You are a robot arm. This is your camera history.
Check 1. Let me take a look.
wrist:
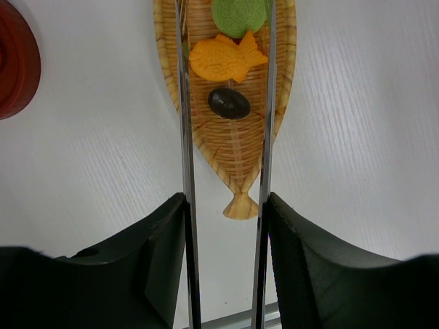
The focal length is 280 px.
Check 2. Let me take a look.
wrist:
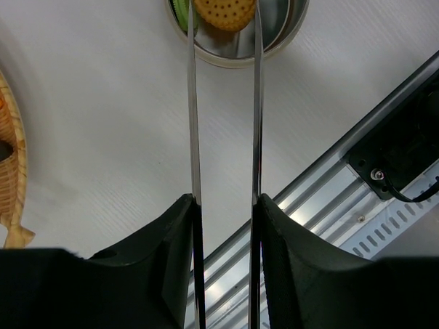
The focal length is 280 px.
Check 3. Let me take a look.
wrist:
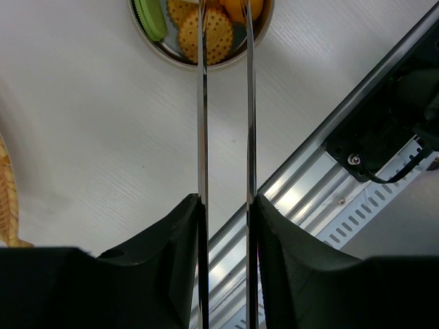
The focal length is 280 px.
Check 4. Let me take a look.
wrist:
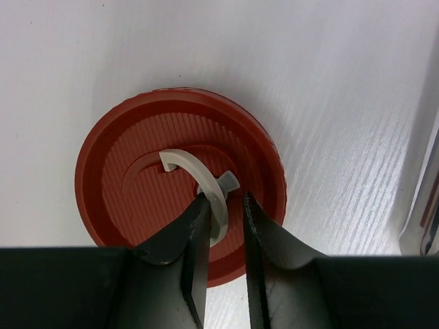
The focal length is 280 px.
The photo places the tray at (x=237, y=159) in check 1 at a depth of 24.2 centimetres.
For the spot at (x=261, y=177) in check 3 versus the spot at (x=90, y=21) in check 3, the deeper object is the spot at (x=261, y=177) in check 3.
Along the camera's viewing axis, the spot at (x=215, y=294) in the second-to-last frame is 36.4 centimetres out.
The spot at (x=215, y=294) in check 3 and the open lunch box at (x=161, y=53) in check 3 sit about 29.3 centimetres from each other.
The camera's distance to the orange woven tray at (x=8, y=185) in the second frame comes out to 27.3 centimetres.
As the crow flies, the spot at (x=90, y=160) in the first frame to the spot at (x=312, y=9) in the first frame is 24.4 centimetres.
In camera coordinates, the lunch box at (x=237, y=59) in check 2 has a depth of 22.4 centimetres.
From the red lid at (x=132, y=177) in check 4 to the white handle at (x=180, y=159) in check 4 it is 3.7 centimetres.
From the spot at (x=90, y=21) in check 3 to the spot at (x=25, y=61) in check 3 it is 7.2 centimetres.
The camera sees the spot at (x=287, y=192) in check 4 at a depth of 16.5 centimetres.
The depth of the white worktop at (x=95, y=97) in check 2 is 27.5 centimetres.
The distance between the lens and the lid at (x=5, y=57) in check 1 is 23.7 centimetres.
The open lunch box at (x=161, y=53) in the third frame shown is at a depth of 22.6 centimetres.
